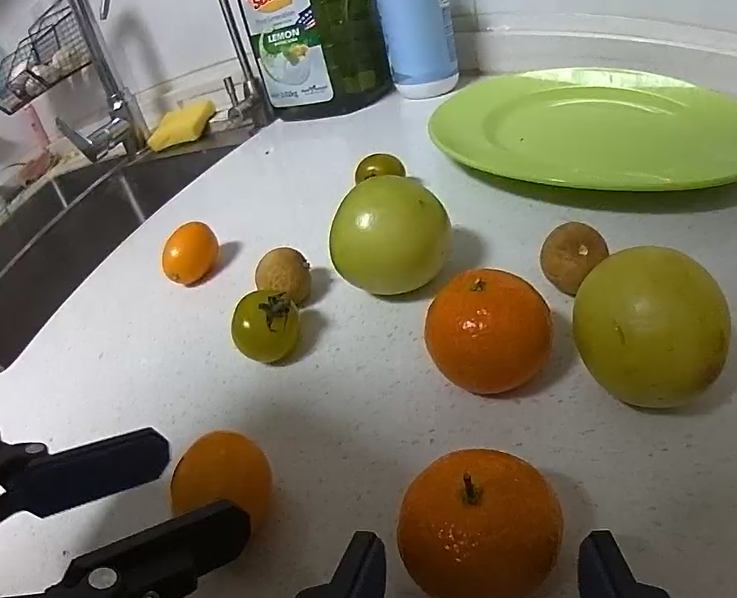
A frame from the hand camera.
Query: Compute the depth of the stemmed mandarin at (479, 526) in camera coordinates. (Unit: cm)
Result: 9.8 centimetres
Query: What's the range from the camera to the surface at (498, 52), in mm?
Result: 439 millimetres
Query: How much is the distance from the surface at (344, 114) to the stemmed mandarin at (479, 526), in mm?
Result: 417 millimetres
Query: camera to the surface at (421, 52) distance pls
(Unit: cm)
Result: 39.9 centimetres
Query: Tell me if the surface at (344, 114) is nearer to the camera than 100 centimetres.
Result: Yes
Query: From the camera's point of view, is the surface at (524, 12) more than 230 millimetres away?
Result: Yes
